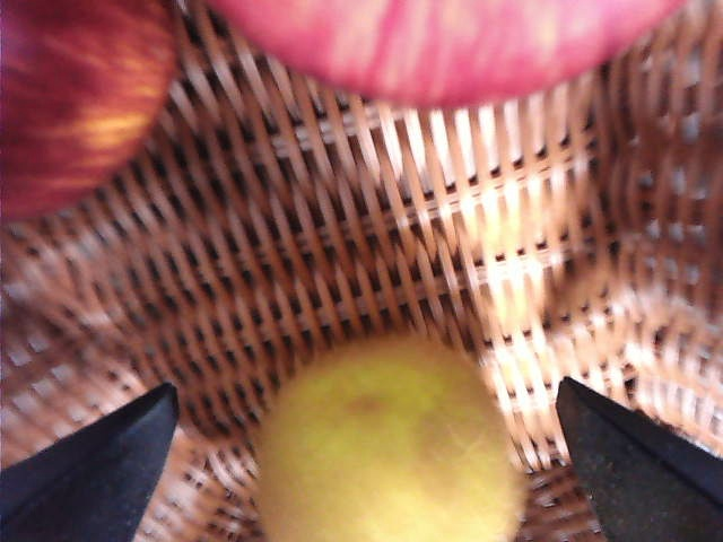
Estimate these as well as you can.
Q: Which side of the dark maroon fruit @ (x=68, y=95) is its far side from the gripper, left or right, as the camera sees it?
A. left B. right
A: A
Q: An arrow in the image starts at the dull round yellow fruit and ends at the dark maroon fruit @ (x=68, y=95). Ignoring vertical movement, which way does it point, right or left?
A. right B. left
A: B
Q: Sorting items by how far they are from the camera, farthest first, does the dull round yellow fruit come after the red apple?
A. yes B. no
A: B
Q: Ranking the objects by how close they appear to the image's bottom edge, closest first, does the dull round yellow fruit rank above the dark maroon fruit @ (x=68, y=95)?
A. no B. yes
A: B
Q: Is the sign of range_to(the red apple) minus range_to(the dull round yellow fruit) positive or negative?
A. negative B. positive
A: A
